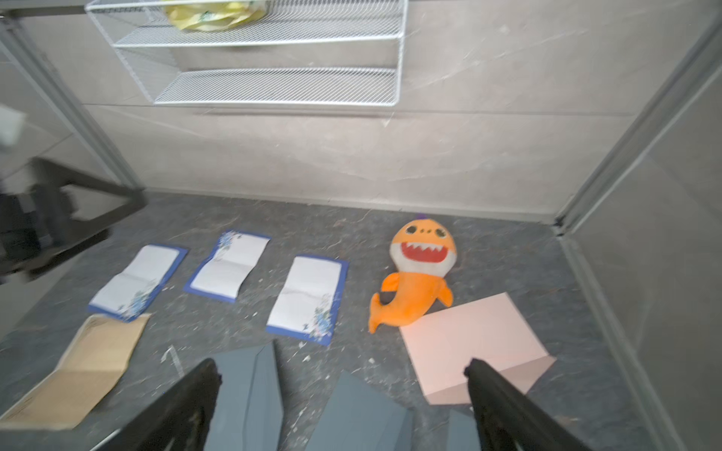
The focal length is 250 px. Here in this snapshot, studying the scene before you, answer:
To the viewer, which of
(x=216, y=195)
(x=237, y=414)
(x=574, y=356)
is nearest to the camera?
(x=237, y=414)

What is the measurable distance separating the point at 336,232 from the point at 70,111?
2.244ft

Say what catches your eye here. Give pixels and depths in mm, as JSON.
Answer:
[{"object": "orange shark plush", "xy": [421, 273], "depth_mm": 444}, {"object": "pink envelope", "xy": [472, 339], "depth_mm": 440}]

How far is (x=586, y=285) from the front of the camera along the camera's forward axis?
1.684ft

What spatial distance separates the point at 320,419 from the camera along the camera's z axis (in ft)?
1.251

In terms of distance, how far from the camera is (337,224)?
0.622 meters

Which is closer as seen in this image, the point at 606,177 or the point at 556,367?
the point at 556,367

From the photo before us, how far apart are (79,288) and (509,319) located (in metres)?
0.878

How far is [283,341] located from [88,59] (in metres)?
0.680

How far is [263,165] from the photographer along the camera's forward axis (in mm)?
650

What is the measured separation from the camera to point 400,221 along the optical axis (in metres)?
0.618

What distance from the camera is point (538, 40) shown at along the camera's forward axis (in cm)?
39.1

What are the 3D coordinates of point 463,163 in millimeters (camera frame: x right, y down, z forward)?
(256, -129, 556)

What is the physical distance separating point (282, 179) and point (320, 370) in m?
0.440

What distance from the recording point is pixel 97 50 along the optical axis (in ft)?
1.685

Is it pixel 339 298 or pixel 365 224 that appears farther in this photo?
pixel 365 224

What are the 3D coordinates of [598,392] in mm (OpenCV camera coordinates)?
(385, 238, 387)

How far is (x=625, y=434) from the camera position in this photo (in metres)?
0.356
